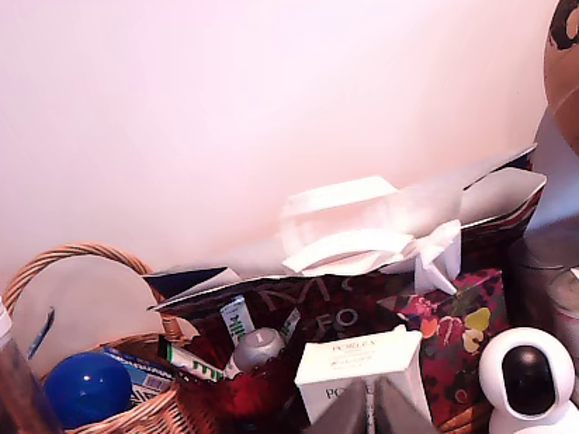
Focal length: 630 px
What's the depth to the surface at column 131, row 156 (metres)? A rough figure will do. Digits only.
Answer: 0.72
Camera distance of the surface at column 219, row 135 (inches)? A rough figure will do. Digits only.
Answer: 28
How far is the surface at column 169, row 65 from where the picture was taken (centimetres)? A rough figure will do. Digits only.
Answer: 69
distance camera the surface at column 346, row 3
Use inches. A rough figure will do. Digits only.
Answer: 26
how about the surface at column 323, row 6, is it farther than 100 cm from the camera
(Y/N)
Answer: N
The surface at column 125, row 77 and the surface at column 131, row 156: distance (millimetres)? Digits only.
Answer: 84
